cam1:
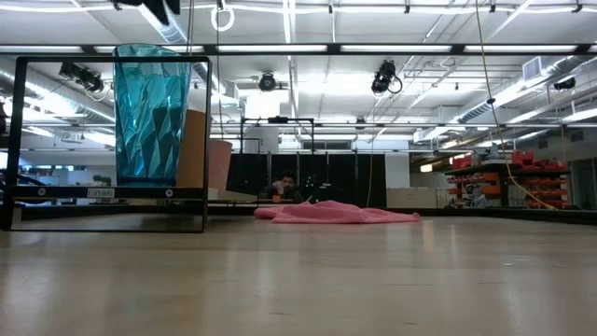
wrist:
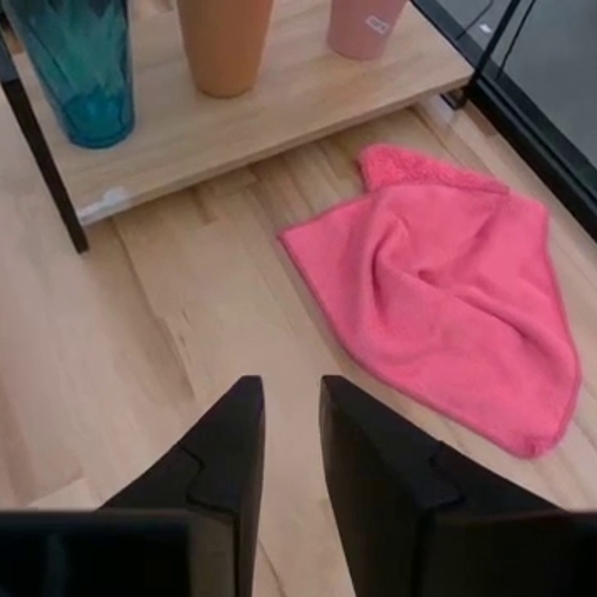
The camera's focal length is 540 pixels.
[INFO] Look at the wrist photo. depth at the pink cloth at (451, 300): 430 millimetres
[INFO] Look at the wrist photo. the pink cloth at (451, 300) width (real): 237 millimetres
